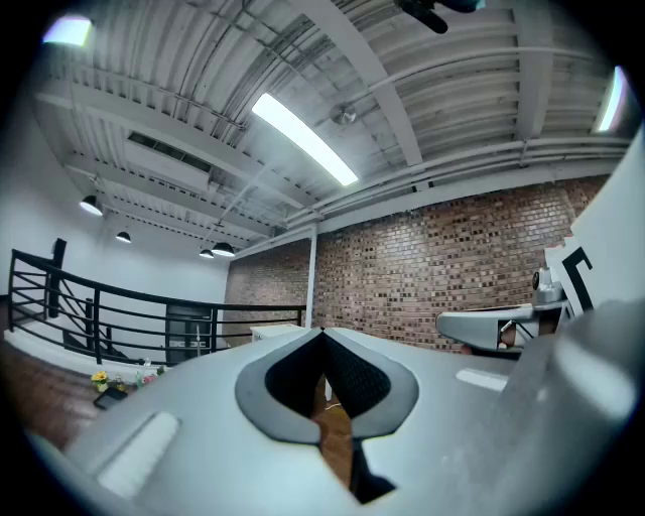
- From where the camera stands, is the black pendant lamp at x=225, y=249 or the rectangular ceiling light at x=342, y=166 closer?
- the rectangular ceiling light
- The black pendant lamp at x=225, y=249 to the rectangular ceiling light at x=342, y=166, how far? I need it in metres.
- 2.740 m
